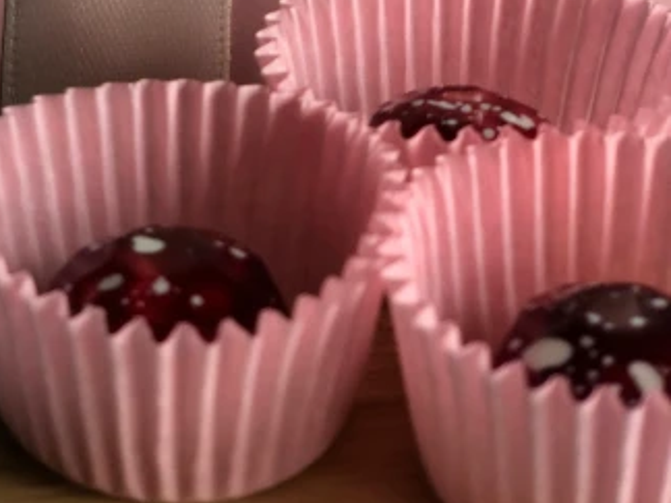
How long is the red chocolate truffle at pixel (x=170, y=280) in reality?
About 0.024 m.
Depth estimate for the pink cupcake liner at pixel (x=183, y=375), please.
About 0.287 m.
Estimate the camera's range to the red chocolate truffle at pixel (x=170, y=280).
About 0.302 m.
